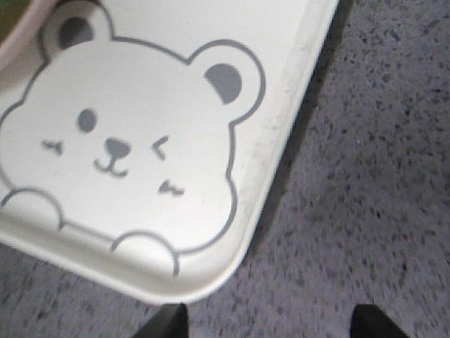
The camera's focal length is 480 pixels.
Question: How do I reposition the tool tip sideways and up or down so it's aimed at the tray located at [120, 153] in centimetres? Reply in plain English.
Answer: Pointing the fingers straight at the tray located at [120, 153] calls for a shift of 6 centimetres left and 2 centimetres up.

